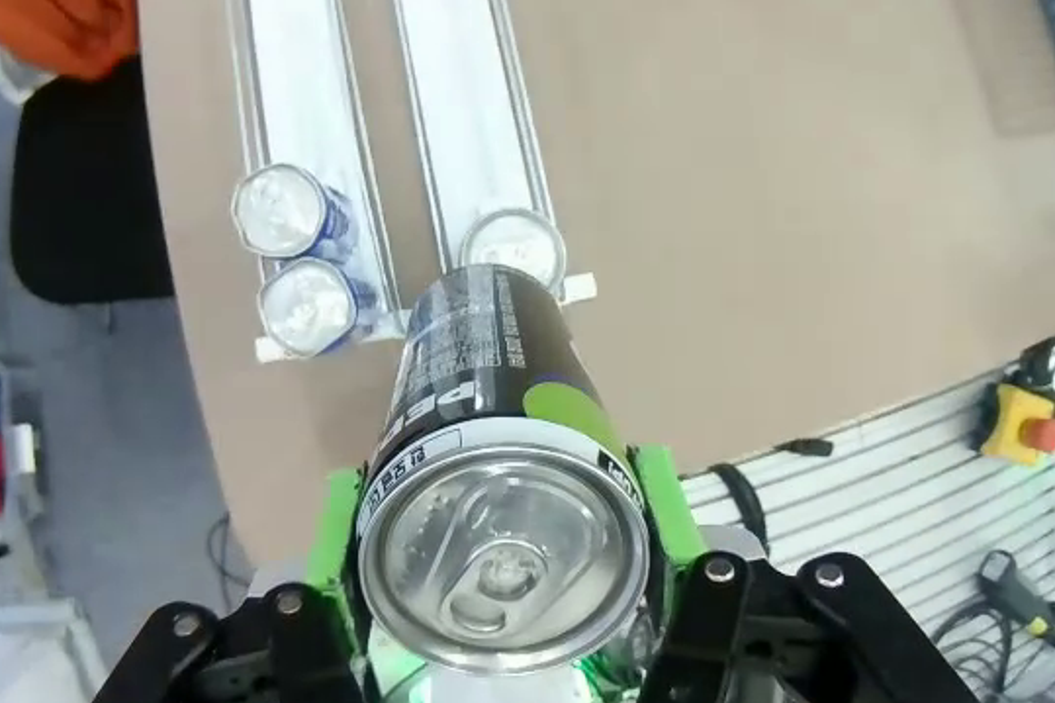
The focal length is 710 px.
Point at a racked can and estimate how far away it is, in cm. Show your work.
Pixel: (312, 306)
Opposite edges: (296, 260), (336, 345)
Apparent size = √((336 − 296)² + (345 − 260)²) = 94 px
Real size ≈ 5.0 cm
Depth = focal length × real size / apparent size = 710 × 5.0 / 94 = 37.8 cm
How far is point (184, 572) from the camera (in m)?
1.394
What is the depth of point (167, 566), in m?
1.394
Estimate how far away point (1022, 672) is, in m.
0.647
